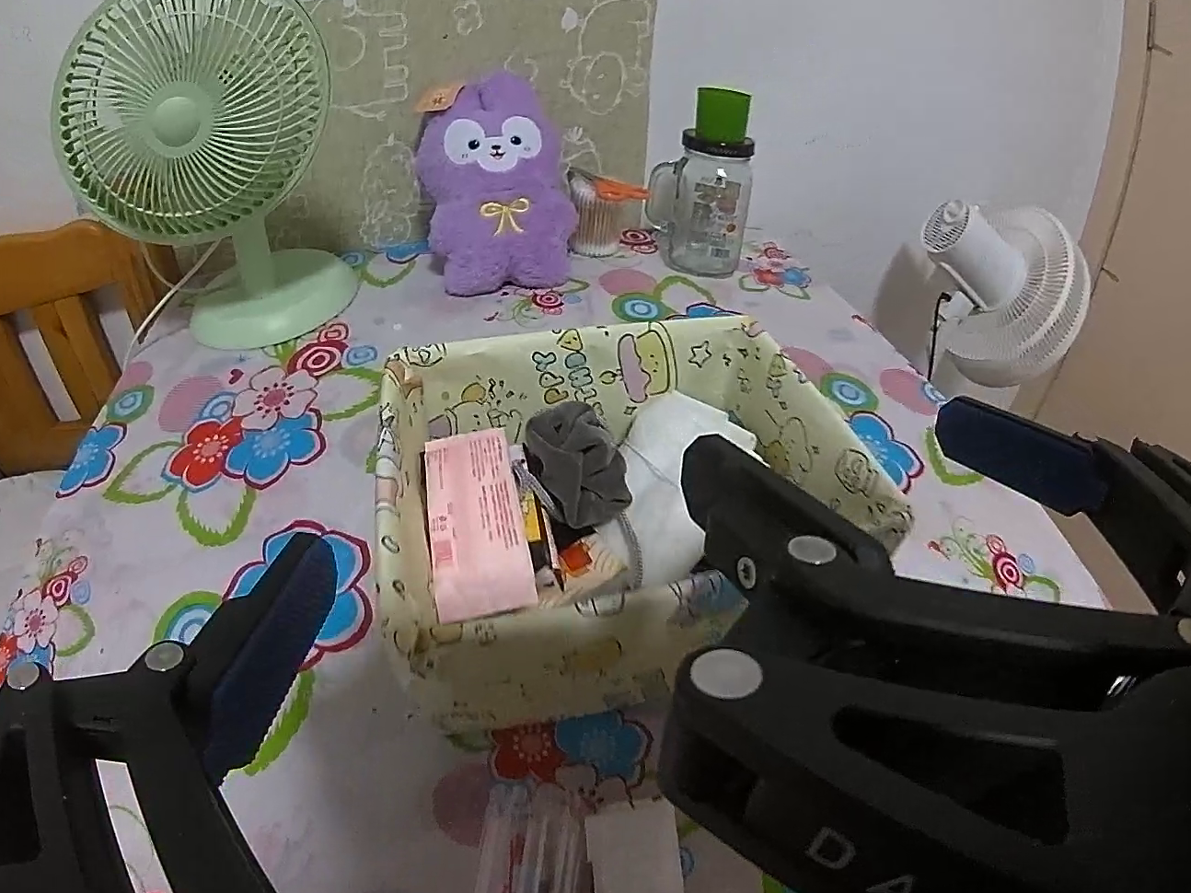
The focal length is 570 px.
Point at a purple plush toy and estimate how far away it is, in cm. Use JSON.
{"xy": [488, 161], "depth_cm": 48.0}
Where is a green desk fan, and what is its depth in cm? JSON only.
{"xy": [191, 94], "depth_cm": 27.8}
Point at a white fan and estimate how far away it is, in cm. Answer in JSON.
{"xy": [1020, 269], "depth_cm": 57.6}
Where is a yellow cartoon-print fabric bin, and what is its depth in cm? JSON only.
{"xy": [611, 651], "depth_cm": 16.2}
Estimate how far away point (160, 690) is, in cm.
5.9
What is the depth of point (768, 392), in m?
0.273
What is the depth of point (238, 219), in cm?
37.3
